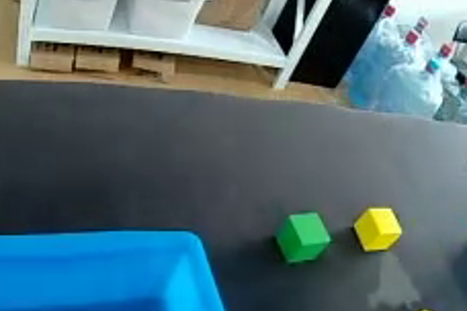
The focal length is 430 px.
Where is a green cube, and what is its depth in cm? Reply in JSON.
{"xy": [302, 240], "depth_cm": 34.4}
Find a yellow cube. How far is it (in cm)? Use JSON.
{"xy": [379, 230], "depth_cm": 38.9}
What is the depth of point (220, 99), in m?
0.47
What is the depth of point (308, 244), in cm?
34.7
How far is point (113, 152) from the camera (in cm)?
36.3
